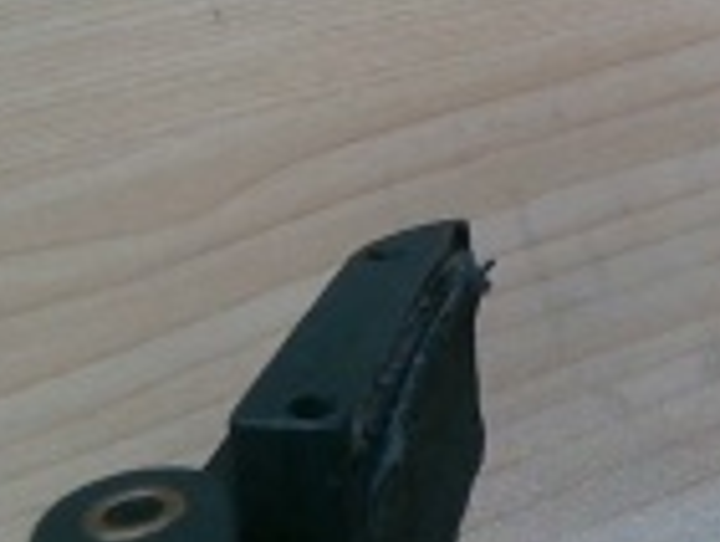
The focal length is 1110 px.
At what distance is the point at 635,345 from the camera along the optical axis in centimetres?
15.5

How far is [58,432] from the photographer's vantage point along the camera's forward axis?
0.17 meters

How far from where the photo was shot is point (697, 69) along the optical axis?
0.590 ft

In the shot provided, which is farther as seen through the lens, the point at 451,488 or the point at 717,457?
the point at 717,457

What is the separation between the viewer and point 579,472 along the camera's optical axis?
146 mm

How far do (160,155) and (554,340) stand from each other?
0.07 metres

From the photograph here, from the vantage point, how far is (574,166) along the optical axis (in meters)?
0.17

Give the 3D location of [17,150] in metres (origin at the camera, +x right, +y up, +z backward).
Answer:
(-0.054, 0.020, -0.199)

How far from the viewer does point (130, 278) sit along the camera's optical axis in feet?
0.59

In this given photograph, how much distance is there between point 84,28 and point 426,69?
0.06 metres

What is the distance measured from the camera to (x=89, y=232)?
0.19 meters

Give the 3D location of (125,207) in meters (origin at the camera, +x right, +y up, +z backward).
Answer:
(-0.035, 0.010, -0.188)

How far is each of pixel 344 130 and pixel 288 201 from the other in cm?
1.6

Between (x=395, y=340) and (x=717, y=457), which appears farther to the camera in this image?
(x=717, y=457)

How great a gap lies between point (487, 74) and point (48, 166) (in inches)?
2.85

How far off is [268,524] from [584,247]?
102 millimetres

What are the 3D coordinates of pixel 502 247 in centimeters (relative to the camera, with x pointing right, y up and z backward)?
(2.2, 0.3, -16.9)

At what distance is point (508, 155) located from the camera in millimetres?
178

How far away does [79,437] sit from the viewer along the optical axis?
16.7 cm

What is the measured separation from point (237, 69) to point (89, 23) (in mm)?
31
